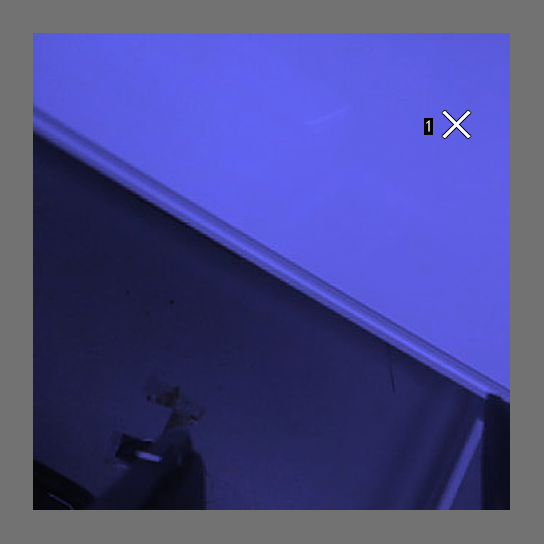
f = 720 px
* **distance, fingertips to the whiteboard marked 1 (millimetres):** 300
